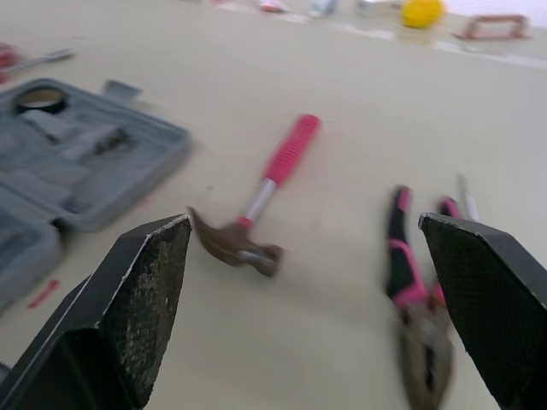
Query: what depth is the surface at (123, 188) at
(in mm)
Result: around 232 mm
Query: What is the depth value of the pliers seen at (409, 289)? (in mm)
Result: around 193 mm
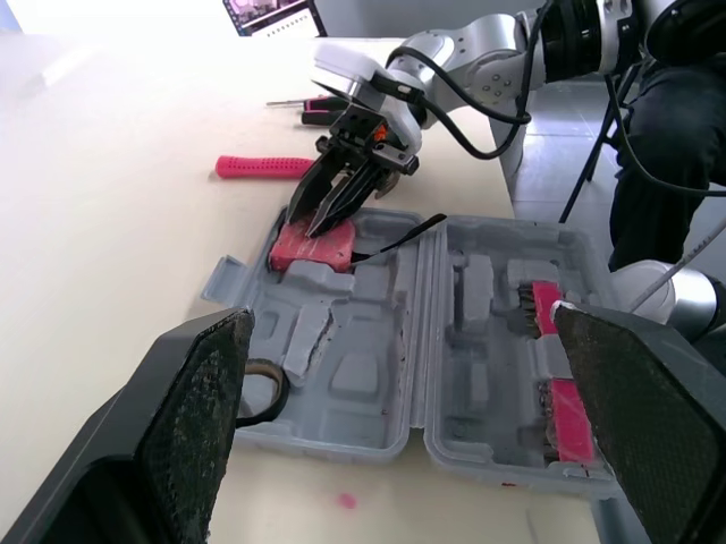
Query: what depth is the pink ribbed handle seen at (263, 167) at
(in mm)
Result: around 408 mm
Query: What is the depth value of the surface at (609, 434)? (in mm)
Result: around 82 mm
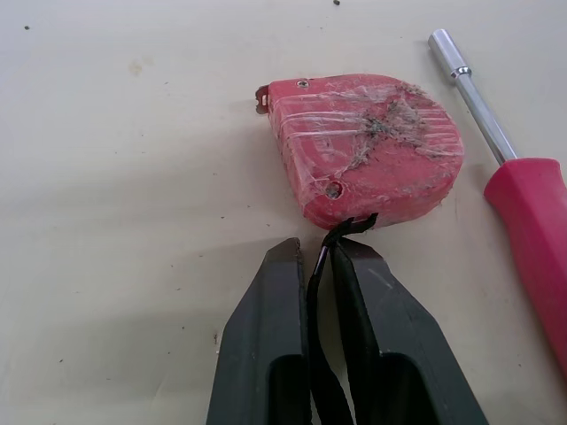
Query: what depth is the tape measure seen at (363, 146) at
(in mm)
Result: around 100 mm
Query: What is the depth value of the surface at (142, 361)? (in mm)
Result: around 87 mm
